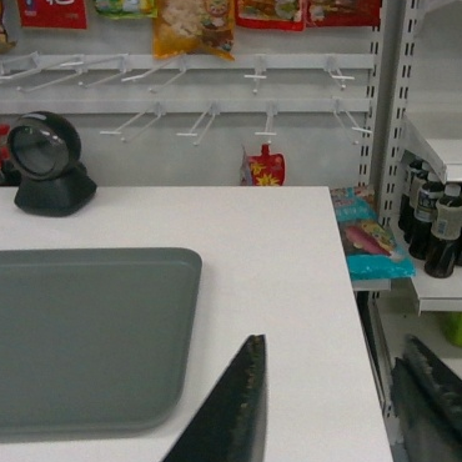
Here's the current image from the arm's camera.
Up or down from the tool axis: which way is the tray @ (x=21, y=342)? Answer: Down
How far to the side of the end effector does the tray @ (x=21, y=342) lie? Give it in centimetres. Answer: 25.3 cm to the left
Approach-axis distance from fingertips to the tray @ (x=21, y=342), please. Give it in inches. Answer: About 10.8 in
